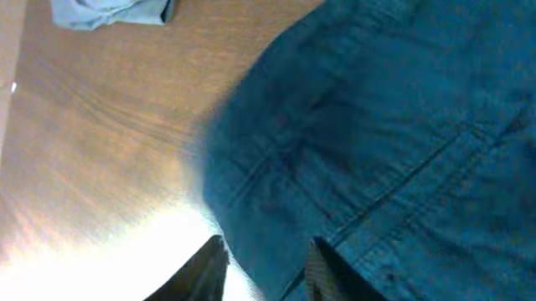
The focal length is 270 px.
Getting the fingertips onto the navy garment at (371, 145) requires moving two inches to the right, zero inches up and three inches forward.
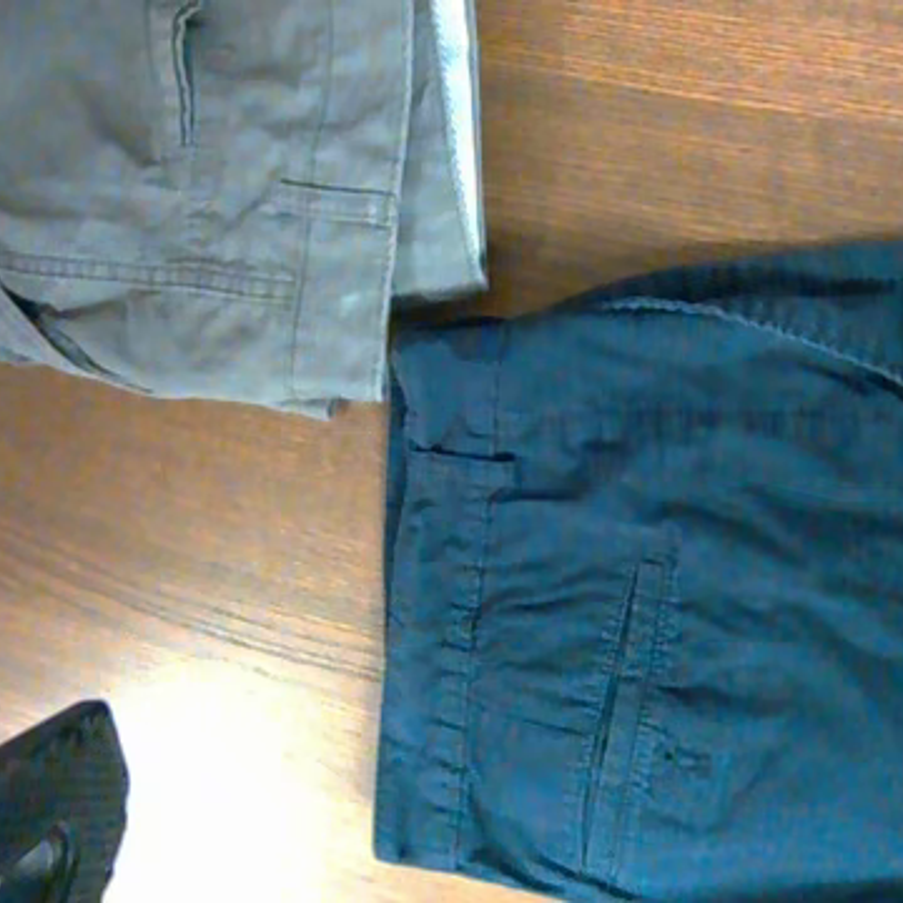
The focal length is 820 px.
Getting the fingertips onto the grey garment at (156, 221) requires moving six inches to the left, zero inches up and ten inches forward.
